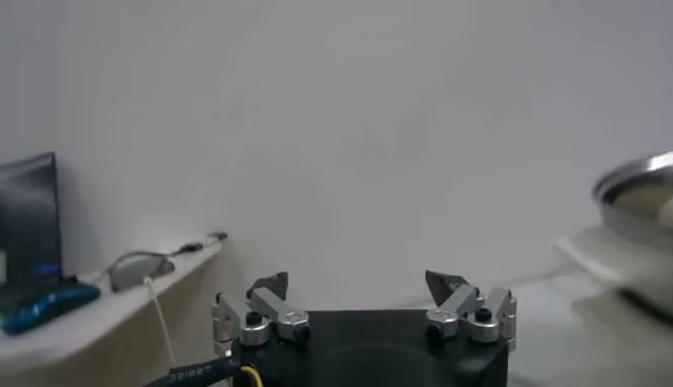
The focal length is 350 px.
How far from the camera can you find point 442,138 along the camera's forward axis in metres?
0.594

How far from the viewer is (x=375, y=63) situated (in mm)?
586

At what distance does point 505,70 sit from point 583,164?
0.669 ft

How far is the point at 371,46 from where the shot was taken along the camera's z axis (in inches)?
22.89

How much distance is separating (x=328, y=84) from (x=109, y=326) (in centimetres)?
47.2

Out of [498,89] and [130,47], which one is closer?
[498,89]

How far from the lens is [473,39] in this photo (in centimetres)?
55.8

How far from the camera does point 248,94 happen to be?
2.064ft

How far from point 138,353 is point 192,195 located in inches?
14.73

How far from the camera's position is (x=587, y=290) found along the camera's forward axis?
53.1 centimetres

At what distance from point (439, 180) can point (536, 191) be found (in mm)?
166

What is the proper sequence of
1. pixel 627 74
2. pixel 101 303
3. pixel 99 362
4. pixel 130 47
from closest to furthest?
pixel 101 303 < pixel 627 74 < pixel 130 47 < pixel 99 362

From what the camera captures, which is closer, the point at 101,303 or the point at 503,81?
the point at 101,303

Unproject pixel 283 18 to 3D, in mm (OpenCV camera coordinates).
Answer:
(-98, -308, 594)

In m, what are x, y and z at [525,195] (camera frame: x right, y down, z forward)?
(0.319, -0.003, 0.592)

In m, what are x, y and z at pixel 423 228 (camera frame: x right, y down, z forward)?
(0.150, 0.057, 0.624)

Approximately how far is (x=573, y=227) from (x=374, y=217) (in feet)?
1.124

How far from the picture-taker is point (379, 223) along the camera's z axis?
24.96 inches

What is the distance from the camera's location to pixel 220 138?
0.652 metres

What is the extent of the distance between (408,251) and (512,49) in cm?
37.9

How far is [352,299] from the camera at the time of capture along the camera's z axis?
661 mm

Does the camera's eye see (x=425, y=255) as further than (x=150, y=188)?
No

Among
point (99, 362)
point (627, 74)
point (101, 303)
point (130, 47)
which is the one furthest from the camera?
point (99, 362)
